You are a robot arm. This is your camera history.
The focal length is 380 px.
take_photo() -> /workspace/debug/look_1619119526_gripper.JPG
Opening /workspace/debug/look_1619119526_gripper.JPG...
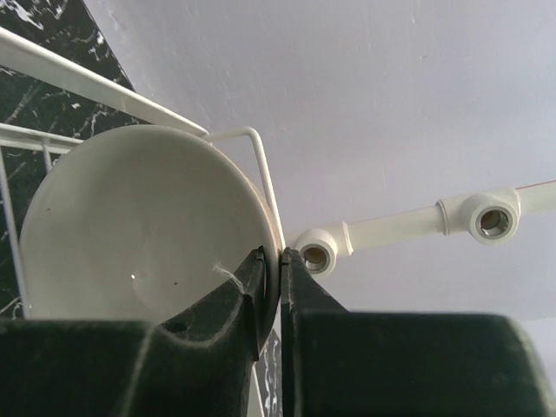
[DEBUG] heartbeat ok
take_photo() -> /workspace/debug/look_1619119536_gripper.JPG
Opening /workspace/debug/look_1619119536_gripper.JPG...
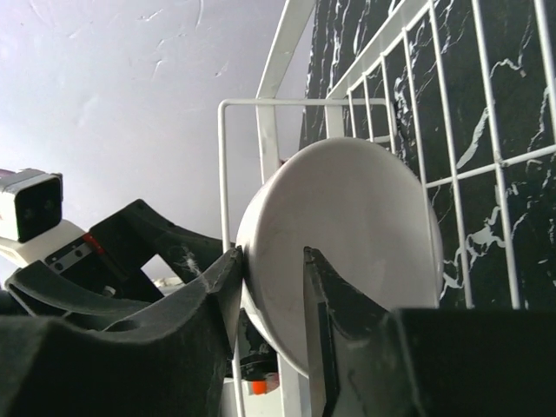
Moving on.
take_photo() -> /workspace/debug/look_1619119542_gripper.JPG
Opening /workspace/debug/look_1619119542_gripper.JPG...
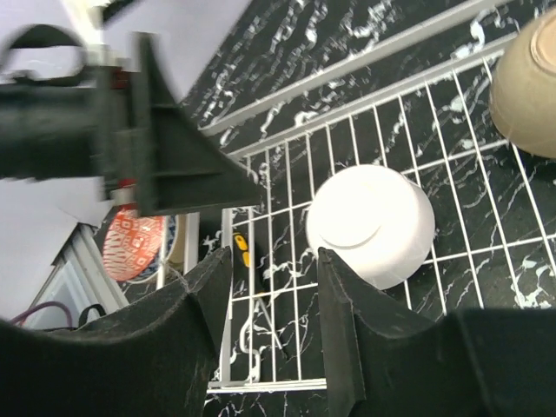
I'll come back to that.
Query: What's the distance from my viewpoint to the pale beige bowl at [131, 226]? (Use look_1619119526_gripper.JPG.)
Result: 16.3 centimeters
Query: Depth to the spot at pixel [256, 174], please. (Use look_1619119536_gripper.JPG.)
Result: 68.9 centimeters
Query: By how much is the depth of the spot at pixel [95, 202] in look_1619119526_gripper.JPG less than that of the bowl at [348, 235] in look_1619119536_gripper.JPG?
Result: 3.1 centimeters
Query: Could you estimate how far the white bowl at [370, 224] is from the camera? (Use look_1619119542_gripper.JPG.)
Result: 28.6 centimeters
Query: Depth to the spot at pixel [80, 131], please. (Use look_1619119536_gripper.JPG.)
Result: 57.5 centimeters
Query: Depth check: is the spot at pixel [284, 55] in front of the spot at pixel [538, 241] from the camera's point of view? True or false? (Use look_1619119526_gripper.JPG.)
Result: True
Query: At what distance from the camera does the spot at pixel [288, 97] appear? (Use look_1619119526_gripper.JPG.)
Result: 41.7 centimeters
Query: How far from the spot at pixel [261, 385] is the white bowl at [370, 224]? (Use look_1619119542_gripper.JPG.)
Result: 22.2 centimeters
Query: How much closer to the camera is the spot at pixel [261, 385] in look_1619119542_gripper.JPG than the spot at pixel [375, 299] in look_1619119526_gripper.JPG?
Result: 30.2 centimeters
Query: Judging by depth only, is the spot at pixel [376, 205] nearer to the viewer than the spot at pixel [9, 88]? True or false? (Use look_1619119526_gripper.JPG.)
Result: False
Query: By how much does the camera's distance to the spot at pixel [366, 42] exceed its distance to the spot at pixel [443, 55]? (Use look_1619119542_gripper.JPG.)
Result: 6.6 centimeters
